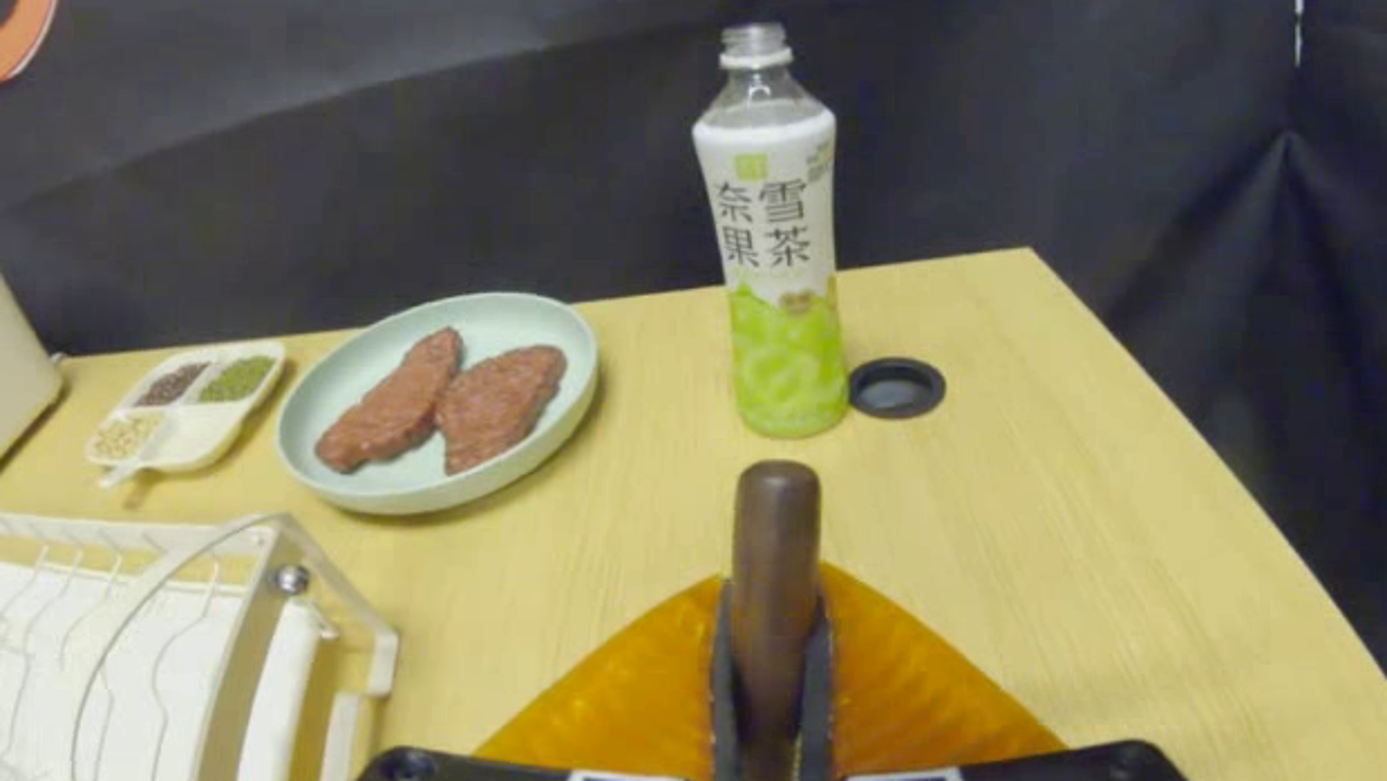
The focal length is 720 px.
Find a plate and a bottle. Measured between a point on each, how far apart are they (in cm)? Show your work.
Plate: at (497, 318), depth ~ 46.3 cm
Bottle: at (766, 128), depth ~ 27.6 cm
Difference in the image plane ~ 20.4 cm
Depth difference = 46.3 - 27.6 = 18.7 cm
Straight-line distance = sqrt(difference in the image plane**2 + depth difference**2) = sqrt(20.4**2 + 18.7**2) = 27.7 cm
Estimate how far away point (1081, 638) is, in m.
0.22
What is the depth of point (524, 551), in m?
0.30
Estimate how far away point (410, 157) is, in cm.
53.2
